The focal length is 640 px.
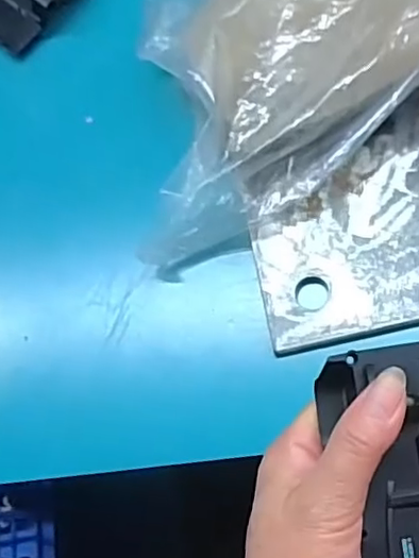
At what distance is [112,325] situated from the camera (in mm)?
375

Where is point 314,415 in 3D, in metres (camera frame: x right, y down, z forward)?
(0.044, 0.058, 0.260)

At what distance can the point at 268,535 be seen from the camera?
231mm

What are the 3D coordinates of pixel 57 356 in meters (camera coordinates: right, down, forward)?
(-0.084, 0.046, 0.378)

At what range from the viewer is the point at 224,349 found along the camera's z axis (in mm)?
356

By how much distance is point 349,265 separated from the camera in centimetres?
34.8

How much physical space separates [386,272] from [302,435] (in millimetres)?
127

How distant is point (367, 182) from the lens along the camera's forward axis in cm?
36.2

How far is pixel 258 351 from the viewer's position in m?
0.349

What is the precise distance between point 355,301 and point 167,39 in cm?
17.3

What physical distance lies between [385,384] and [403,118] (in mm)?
197

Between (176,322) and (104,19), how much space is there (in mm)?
197

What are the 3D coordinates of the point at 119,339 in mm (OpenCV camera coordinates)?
(-49, 36, 373)

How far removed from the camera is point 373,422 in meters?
0.220

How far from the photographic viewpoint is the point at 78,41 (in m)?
0.435

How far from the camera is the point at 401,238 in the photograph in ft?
1.136

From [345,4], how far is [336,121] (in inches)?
2.34
